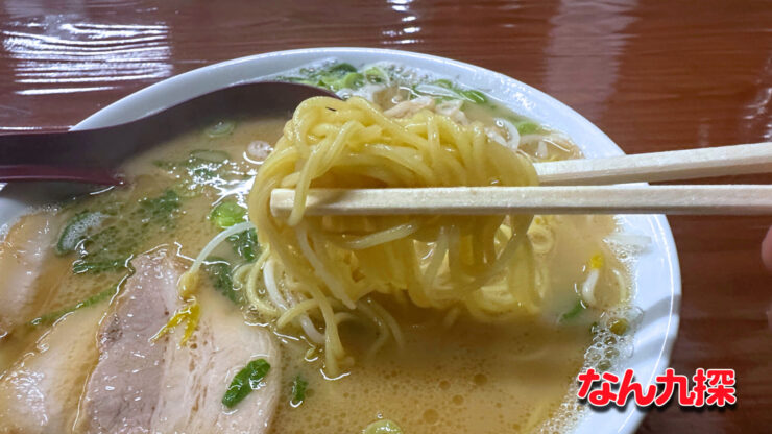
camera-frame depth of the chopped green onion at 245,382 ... 16.9 cm
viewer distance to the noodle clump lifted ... 16.4 cm
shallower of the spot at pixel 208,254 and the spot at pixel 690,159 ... the spot at pixel 690,159
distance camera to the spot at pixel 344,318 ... 17.9 cm
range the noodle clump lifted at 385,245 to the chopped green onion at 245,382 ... 4.9 cm
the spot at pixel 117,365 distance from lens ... 17.1 cm
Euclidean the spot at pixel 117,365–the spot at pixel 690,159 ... 14.7 cm
